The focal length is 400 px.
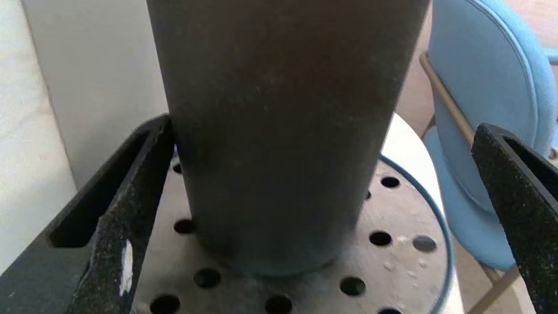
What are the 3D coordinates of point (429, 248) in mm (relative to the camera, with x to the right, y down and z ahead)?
(51, 31, 134)

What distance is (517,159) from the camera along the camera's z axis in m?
0.114

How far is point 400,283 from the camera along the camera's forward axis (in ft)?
0.402

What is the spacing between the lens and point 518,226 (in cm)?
11.0

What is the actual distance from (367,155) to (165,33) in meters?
0.063

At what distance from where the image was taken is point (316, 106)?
92 mm

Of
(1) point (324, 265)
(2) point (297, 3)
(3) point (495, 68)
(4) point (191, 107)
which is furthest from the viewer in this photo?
(3) point (495, 68)

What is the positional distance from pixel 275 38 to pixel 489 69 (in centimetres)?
62.2

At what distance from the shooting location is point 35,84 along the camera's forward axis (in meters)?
0.093

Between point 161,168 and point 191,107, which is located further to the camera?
point 161,168

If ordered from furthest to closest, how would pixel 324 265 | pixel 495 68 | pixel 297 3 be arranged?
1. pixel 495 68
2. pixel 324 265
3. pixel 297 3

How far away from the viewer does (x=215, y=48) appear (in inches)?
3.35

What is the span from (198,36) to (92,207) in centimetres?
5.4

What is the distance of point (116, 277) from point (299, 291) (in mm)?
53

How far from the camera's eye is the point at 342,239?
134 millimetres

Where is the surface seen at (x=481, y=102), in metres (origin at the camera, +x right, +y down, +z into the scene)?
(0.337, -0.091, 0.649)

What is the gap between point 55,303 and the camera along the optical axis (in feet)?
0.255

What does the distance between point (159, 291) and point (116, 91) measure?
2.41 inches

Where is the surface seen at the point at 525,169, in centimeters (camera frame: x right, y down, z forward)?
(7.0, 0.4, 11.0)

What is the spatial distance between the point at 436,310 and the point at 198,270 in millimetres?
73

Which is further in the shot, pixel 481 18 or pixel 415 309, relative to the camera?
pixel 481 18

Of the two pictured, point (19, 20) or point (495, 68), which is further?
point (495, 68)

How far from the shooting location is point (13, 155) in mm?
95
